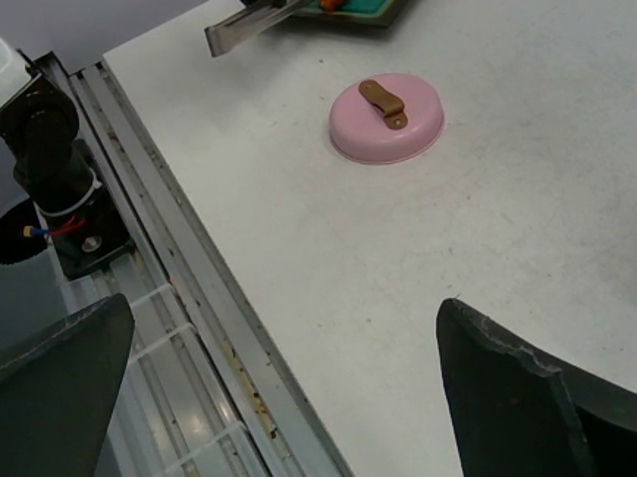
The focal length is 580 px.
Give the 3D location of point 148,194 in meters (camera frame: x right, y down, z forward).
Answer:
(-0.174, -0.045, 0.588)

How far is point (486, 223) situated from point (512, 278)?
5.6cm

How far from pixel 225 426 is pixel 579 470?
1.197ft

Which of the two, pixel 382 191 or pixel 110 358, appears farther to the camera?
pixel 382 191

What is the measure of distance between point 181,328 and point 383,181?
0.218 meters

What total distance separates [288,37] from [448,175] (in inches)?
12.26

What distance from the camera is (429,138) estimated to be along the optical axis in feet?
1.727

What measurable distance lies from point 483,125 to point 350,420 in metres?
0.301

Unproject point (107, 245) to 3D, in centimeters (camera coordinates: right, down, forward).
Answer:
(-19.9, 0.7, 53.8)

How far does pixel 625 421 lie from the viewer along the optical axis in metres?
0.073

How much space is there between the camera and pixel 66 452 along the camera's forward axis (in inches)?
4.32

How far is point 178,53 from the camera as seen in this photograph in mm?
737

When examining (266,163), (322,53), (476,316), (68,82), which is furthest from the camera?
(68,82)

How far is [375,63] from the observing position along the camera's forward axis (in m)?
0.629

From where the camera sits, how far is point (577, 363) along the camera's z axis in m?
0.379

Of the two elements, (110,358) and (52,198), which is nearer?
(110,358)

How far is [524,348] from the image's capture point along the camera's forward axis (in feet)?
0.355

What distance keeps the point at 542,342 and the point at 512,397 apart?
322 millimetres

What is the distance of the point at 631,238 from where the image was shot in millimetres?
428

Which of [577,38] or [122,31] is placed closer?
[577,38]

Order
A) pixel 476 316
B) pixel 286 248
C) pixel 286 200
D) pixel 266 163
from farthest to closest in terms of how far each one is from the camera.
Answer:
pixel 266 163 > pixel 286 200 > pixel 286 248 > pixel 476 316

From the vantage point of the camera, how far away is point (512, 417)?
3.87 inches

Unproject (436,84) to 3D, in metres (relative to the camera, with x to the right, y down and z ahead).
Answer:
(0.119, -0.156, 0.585)
